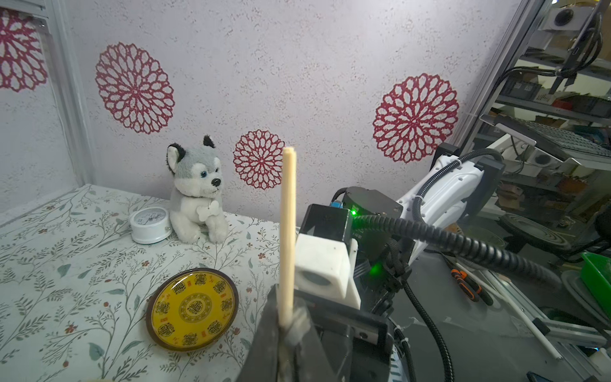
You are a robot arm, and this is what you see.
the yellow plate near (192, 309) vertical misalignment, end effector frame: 27.9 cm down
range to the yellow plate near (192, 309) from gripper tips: 38.8 cm
